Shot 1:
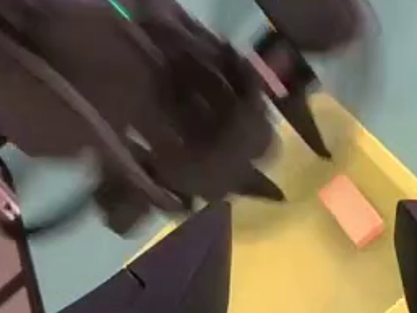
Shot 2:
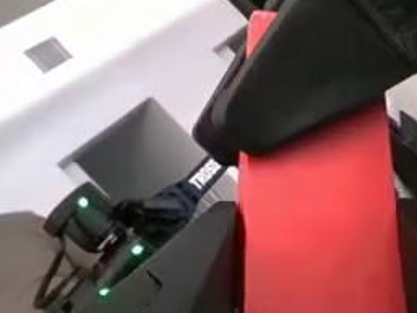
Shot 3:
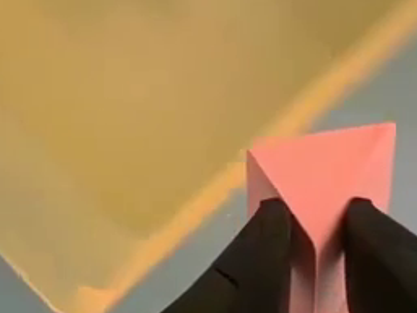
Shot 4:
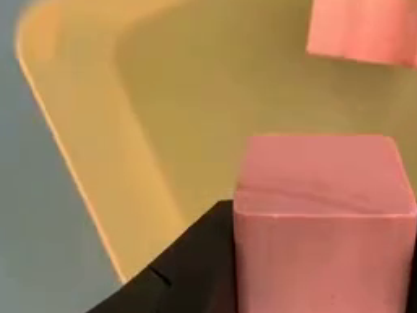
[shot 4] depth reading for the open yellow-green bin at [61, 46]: 23.7 centimetres.
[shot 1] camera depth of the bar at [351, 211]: 44.0 centimetres.
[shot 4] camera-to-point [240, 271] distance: 8.9 centimetres.
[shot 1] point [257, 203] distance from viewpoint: 52.1 centimetres.
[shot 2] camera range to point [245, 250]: 9.6 centimetres.
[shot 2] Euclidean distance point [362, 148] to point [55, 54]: 423.7 centimetres.
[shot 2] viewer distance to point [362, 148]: 10.1 centimetres.
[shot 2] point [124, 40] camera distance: 422.0 centimetres.
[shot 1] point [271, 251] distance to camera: 49.0 centimetres.
